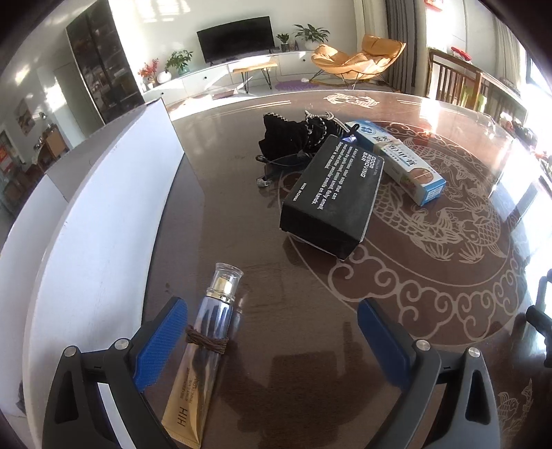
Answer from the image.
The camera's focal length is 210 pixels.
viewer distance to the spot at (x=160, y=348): 0.078 meters
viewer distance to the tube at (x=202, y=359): 0.111 meters
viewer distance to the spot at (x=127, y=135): 0.147 meters
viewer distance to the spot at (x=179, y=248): 0.185 meters
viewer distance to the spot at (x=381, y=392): 0.096 meters
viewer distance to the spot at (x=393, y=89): 1.675 meters
